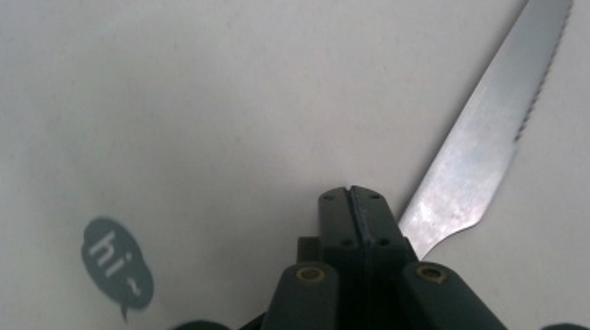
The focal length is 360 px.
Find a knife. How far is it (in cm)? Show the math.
Location: (449, 202)
Endpoints: (463, 111), (517, 142)
Apparent size = sqrt((517 - 463)^2 + (142 - 111)^2) = 62 px
Actual size ≈ 1.9 cm
Depth = focal length * actual size / apparent size = 360 * 1.9 / 62 = 11.0 cm
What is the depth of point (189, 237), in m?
0.113
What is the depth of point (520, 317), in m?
0.111
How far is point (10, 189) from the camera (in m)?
0.115
